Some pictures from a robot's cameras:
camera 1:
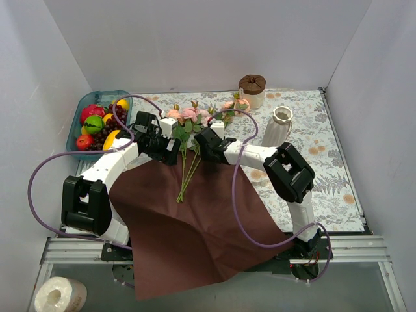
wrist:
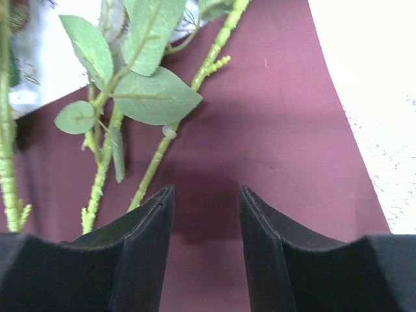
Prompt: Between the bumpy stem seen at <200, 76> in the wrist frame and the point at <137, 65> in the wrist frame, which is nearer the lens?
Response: the point at <137, 65> in the wrist frame

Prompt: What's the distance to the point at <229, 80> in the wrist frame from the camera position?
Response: 14.9 cm

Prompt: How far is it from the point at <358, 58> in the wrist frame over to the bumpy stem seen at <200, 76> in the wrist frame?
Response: 9.0 cm

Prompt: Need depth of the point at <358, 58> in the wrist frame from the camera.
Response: 14.3 cm

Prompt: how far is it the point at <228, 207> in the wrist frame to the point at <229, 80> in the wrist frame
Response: 7.6 cm

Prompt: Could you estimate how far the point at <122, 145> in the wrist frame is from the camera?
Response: 14.6 cm

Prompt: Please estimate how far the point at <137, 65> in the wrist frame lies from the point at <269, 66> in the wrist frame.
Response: 7.4 cm

